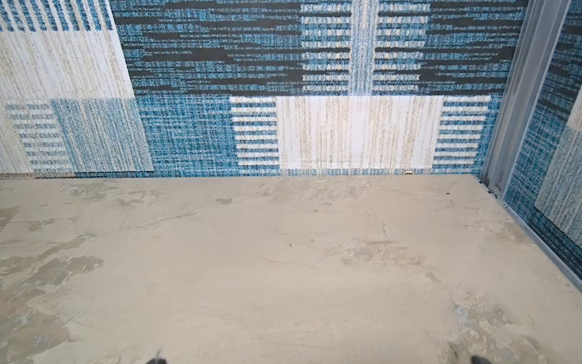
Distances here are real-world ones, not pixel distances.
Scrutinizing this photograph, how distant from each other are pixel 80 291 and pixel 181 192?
177mm

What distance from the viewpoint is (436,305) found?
255 millimetres

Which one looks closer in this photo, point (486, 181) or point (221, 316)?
point (221, 316)

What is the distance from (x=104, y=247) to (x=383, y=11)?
43.7 centimetres

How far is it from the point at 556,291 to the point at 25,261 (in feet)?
1.75

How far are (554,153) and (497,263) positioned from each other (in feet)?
0.62

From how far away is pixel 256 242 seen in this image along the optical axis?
0.35 metres

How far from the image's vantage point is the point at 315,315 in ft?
0.84

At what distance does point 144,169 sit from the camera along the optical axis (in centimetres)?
53.9

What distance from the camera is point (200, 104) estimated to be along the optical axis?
0.49 m

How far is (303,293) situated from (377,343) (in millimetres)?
79

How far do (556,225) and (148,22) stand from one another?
59.7cm

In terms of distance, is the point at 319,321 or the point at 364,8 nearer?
the point at 319,321

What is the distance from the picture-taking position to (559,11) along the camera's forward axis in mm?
363

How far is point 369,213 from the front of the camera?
38.5cm

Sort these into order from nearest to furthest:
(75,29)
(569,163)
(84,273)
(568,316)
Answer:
(568,316), (84,273), (569,163), (75,29)

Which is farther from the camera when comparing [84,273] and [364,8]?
[364,8]

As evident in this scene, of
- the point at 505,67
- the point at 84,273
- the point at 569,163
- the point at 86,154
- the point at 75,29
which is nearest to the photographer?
the point at 84,273

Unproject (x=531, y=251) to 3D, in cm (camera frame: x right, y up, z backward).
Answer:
(26.3, -7.1, -30.6)

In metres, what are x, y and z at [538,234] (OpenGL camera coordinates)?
(0.347, -0.069, -0.392)

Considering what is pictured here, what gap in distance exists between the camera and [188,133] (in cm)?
51.0

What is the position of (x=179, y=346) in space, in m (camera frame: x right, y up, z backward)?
(-0.087, -0.122, -0.242)

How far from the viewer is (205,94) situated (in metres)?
0.48
